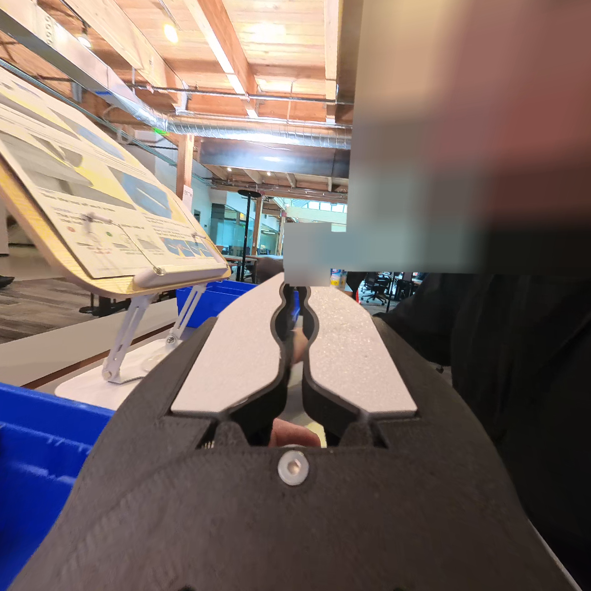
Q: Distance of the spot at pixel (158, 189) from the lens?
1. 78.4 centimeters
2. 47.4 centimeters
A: 2
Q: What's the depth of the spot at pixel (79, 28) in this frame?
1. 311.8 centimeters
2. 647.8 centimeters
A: 1
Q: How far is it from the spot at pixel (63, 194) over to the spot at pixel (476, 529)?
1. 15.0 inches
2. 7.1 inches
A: 1
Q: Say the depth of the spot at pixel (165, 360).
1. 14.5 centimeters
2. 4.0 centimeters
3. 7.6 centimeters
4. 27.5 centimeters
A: 3
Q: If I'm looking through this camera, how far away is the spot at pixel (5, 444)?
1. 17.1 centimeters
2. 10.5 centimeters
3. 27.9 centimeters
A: 1
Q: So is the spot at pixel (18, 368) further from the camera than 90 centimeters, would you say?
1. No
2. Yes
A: 1
